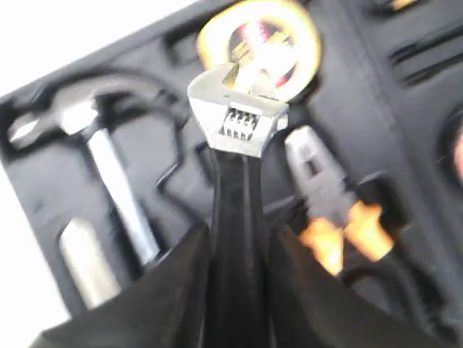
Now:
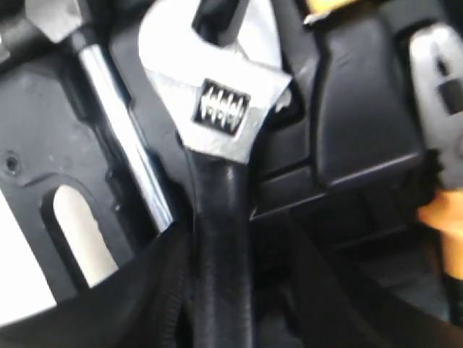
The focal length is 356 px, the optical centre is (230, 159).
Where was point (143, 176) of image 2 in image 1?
[130, 213]
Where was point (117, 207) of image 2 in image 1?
[112, 234]
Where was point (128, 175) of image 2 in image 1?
[120, 213]
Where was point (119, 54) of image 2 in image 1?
[119, 138]
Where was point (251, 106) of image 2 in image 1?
moved
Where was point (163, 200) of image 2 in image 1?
[143, 229]
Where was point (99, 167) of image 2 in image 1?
[101, 208]
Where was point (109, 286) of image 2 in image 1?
on the gripper
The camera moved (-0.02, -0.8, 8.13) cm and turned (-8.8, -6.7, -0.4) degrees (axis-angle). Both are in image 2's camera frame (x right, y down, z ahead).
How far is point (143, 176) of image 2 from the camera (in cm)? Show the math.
Match in image 1: (130, 213)
Lens distortion: small
Without the rotation = (130, 213) rotated by (8.8, 6.7, 0.4) degrees = (174, 157)
Disparity in x = 174 - 143 = 31 px
Pixels from centre = 174 - 230 = -56 px
Depth = (focal length × move right - pixels from centre × move ahead) / disparity = (356 × (-0.02) - (-56) × 8.13) / 31 = (-7.12 - (-455.28)) / 31 = 448.16 / 31 = 14.5 cm
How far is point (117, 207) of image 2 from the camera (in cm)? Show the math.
Match in image 1: (112, 234)
Lens distortion: small
Without the rotation = (112, 234) rotated by (8.8, 6.7, 0.4) degrees = (158, 176)
Disparity in x = 158 - 117 = 41 px
Pixels from centre = 158 - 230 = -72 px
Depth = (focal length × move right - pixels from centre × move ahead) / disparity = (356 × (-0.02) - (-72) × 8.13) / 41 = (-7.12 - (-585.36)) / 41 = 578.24 / 41 = 14.1 cm
